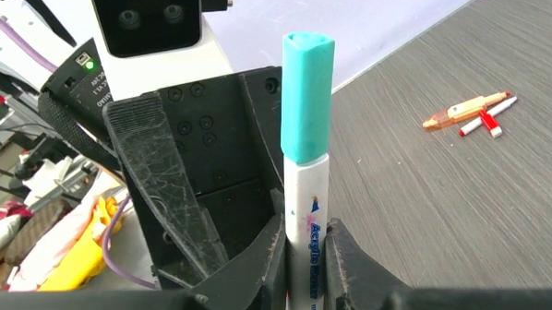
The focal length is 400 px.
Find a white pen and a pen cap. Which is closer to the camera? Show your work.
White pen: at (500, 107), depth ≈ 50.1 cm
Pen cap: at (307, 47), depth ≈ 8.5 cm
Depths: 8.5 < 50.1
Answer: pen cap
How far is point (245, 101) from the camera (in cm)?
17.5
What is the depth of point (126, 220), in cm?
89.9
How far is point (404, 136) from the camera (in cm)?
57.7
